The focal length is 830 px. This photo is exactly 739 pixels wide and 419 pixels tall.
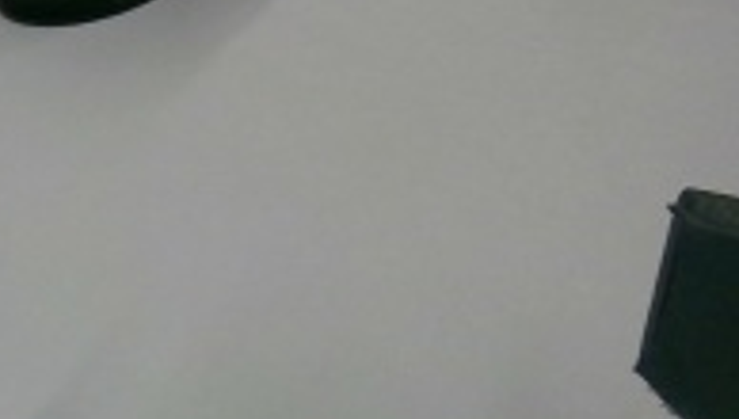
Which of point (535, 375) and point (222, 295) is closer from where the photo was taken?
point (535, 375)

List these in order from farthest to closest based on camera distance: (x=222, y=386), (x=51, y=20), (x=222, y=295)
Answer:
(x=51, y=20), (x=222, y=295), (x=222, y=386)

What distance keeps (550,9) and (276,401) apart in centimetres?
17.3

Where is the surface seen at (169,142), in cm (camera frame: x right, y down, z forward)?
(-6.0, -2.0, 24.2)

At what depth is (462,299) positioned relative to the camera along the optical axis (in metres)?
0.19

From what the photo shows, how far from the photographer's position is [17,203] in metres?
0.22

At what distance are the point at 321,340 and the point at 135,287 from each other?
0.05 meters

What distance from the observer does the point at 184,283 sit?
0.645ft

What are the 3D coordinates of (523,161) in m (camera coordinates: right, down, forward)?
(0.038, -0.012, 0.225)

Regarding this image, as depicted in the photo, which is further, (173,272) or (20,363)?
(173,272)

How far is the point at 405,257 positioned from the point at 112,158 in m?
0.10

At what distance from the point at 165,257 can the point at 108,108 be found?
0.08 metres

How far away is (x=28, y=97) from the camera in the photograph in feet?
0.88

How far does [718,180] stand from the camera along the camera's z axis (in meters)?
0.22

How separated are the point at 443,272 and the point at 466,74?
0.276 ft

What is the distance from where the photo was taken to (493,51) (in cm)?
26.8

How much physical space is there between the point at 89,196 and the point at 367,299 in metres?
0.09

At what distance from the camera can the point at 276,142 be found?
0.782 ft

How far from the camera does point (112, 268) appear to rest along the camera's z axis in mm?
202

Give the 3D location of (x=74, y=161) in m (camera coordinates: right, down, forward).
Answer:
(-0.088, -0.015, 0.238)

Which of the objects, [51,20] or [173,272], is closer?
[173,272]

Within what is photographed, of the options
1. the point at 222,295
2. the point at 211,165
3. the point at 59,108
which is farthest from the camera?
the point at 59,108

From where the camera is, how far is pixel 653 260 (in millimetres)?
196
